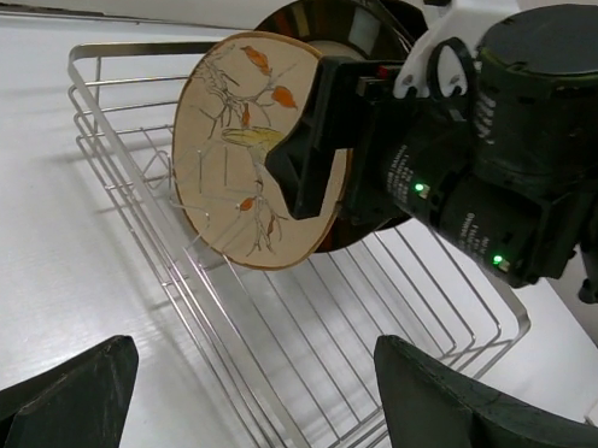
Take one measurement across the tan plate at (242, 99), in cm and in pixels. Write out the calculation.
True size ~ 18.5 cm
Edges: (259, 33), (259, 267)
Apparent size = 267 - 33 = 234 px
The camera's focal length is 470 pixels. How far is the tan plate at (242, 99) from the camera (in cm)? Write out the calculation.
Depth = focal length * true size / apparent size = 470 * 18.5 / 234 = 37.2 cm
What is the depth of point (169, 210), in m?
0.477
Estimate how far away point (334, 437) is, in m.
0.436
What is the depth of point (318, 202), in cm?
31.0
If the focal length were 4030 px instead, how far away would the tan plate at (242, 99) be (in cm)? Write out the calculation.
Depth = focal length * true size / apparent size = 4030 * 18.5 / 234 = 318.6 cm
